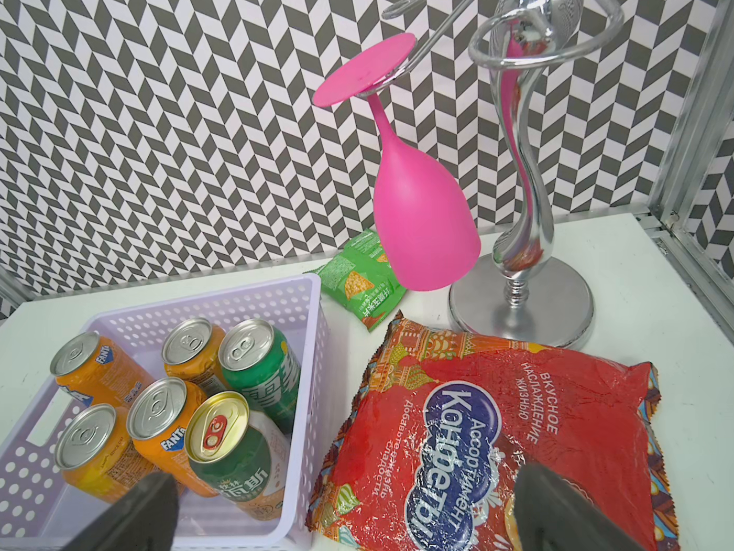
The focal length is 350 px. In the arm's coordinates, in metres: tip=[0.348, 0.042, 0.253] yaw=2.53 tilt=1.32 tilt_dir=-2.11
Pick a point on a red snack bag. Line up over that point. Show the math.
Red snack bag: pixel (466, 406)
Where the gripper would land: below the picture
Error right in the picture ≈ 0.068 m
Error up in the picture ≈ 0.120 m
Picture right, in the arm's axes = (cos(yaw), sin(yaw)) = (cos(2.53), sin(2.53)) = (-0.819, 0.574)
Picture up, in the arm's axes = (-sin(yaw), cos(yaw)) = (-0.574, -0.819)
Move = error right * picture right + error up * picture up = 0.068 * (-0.819, 0.574) + 0.120 * (-0.574, -0.819) = (-0.125, -0.059) m
New position = tip + move = (0.348, 0.042) + (-0.125, -0.059) = (0.223, -0.017) m
Length of the move = sqrt((-0.125)^2 + (-0.059)^2) = 0.138 m
Lined up to begin with (within 0.02 m)? 0.138 >= 0.02, so no
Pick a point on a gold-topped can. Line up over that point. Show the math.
Gold-topped can: pixel (236, 443)
Where the gripper would land: below the picture
Error right in the picture ≈ -0.107 m
Error up in the picture ≈ 0.081 m
Picture right, in the arm's axes = (cos(yaw), sin(yaw)) = (cos(2.53), sin(2.53)) = (-0.819, 0.574)
Picture up, in the arm's axes = (-sin(yaw), cos(yaw)) = (-0.574, -0.819)
Move = error right * picture right + error up * picture up = -0.107 * (-0.819, 0.574) + 0.081 * (-0.574, -0.819) = (0.041, -0.128) m
New position = tip + move = (0.348, 0.042) + (0.041, -0.128) = (0.389, -0.086) m
Length of the move = sqrt(0.041^2 + (-0.128)^2) = 0.134 m
Lined up to begin with (within 0.02 m)? 0.134 >= 0.02, so no
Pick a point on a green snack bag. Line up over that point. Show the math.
Green snack bag: pixel (361, 285)
Where the gripper would land: below the picture
Error right in the picture ≈ -0.012 m
Error up in the picture ≈ 0.297 m
Picture right, in the arm's axes = (cos(yaw), sin(yaw)) = (cos(2.53), sin(2.53)) = (-0.819, 0.574)
Picture up, in the arm's axes = (-sin(yaw), cos(yaw)) = (-0.574, -0.819)
Move = error right * picture right + error up * picture up = -0.012 * (-0.819, 0.574) + 0.297 * (-0.574, -0.819) = (-0.161, -0.250) m
New position = tip + move = (0.348, 0.042) + (-0.161, -0.250) = (0.187, -0.208) m
Length of the move = sqrt((-0.161)^2 + (-0.250)^2) = 0.297 m
Lined up to begin with (within 0.02 m)? 0.297 >= 0.02, so no
